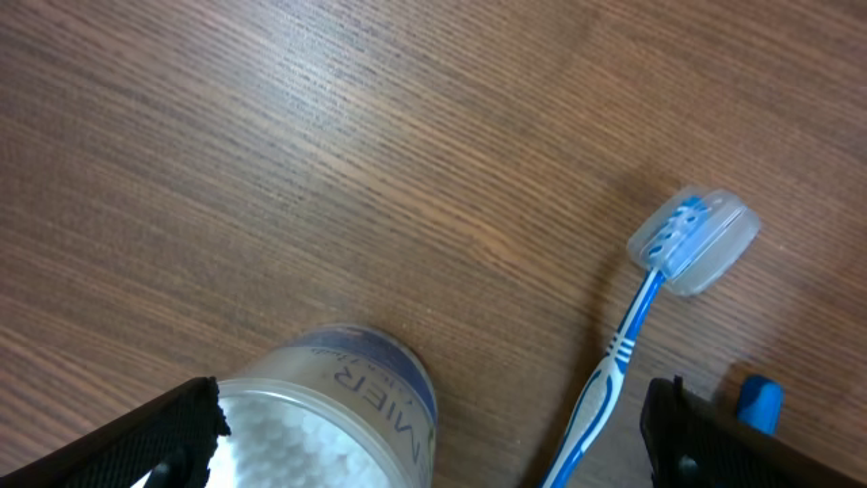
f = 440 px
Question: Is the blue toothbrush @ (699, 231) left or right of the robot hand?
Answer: right

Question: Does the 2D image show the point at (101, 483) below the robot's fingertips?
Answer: yes

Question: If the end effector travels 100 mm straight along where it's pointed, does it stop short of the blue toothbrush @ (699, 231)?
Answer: no

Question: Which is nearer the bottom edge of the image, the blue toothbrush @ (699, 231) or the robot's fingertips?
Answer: the robot's fingertips

